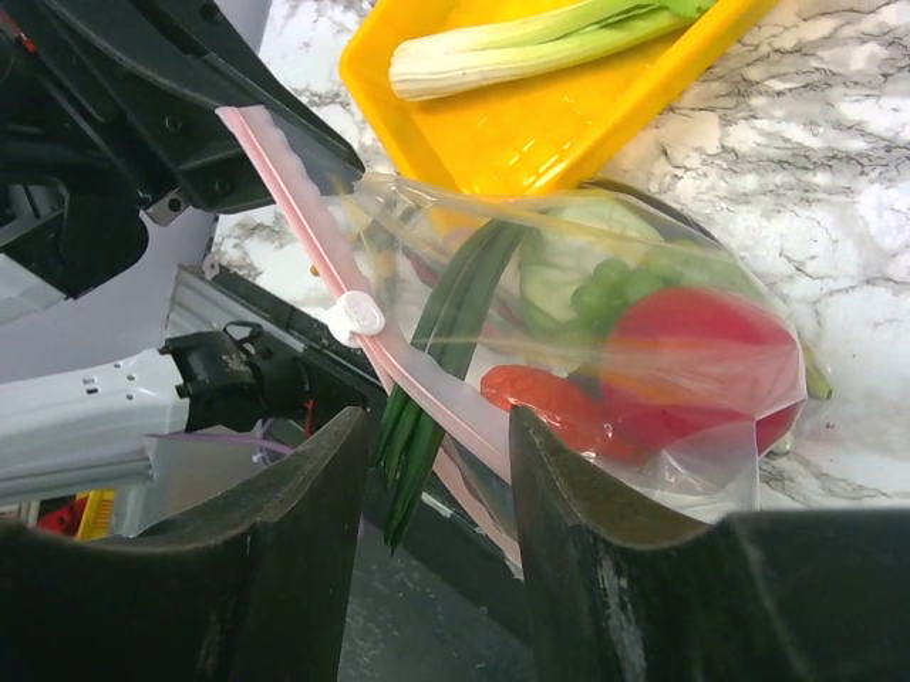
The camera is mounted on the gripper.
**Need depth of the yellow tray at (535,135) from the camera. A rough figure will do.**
46 centimeters.

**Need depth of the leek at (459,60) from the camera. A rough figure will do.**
45 centimeters.

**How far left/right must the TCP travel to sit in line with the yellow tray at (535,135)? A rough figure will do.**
7 centimeters to the right.

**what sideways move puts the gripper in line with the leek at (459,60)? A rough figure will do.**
1 centimeter to the right.

